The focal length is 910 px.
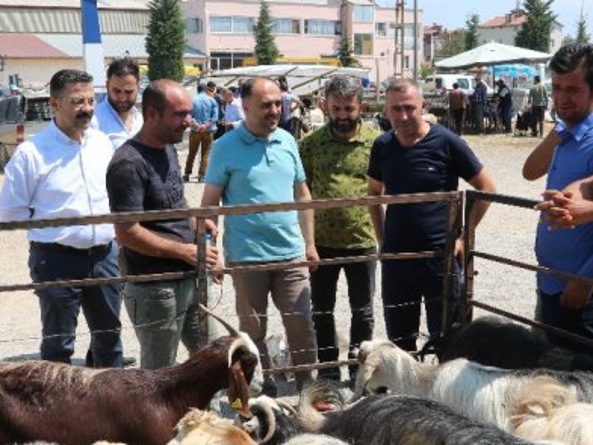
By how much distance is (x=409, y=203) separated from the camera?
17.4ft

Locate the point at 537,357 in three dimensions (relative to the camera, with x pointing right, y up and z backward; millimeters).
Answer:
(1161, -651, -4325)

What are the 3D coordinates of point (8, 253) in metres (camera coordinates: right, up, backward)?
(-3.71, -0.40, -11.73)

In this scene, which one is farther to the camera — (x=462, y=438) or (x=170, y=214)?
(x=170, y=214)

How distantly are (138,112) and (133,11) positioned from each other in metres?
63.4

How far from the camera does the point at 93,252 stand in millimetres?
5205

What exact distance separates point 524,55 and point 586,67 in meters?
25.2

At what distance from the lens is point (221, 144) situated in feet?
17.5

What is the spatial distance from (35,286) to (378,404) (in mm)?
1765

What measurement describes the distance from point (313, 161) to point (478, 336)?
1818mm

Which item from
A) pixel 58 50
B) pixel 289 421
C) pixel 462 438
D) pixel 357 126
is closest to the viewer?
pixel 462 438

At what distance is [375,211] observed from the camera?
587cm

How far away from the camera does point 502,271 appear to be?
10.2 meters

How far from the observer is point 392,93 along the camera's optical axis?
5.34 meters

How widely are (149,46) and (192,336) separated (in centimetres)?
6357

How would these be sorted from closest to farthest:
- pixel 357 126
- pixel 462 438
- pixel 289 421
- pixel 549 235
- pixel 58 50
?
pixel 462 438
pixel 289 421
pixel 549 235
pixel 357 126
pixel 58 50

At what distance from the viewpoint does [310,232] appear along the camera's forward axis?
561cm

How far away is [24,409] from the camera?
369 centimetres

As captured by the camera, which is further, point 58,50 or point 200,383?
point 58,50

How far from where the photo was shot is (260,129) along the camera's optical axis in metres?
5.28

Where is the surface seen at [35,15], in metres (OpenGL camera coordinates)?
(-17.68, 13.98, -62.23)

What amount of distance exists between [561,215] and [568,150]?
1010mm

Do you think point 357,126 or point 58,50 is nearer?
point 357,126
